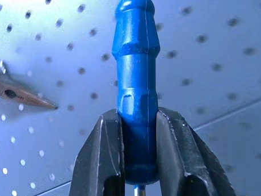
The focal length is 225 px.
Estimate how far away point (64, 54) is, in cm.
20.5
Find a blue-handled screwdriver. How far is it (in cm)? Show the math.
Location: (136, 67)
Edges: (117, 105), (157, 106)
Size in the image = sqrt((157 - 117)^2 + (106 - 105)^2) = 40 px
Actual size ≈ 1.7 cm
Distance from the camera = focal length * actual size / size in the image = 225 * 1.7 / 40 = 9.6 cm
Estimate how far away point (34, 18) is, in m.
0.209
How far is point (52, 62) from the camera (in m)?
0.209
